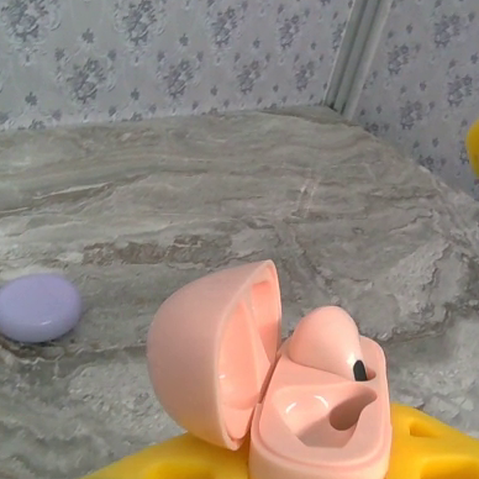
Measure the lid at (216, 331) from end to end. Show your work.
Physical size ≈ 2.5 cm
Edge pixels: (181, 425), (242, 266)
Size in pixels = sqrt((242 - 181)^2 + (425 - 266)^2) = 170 px
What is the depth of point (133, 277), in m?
0.356
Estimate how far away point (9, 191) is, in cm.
38.9
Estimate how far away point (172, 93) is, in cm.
59.3
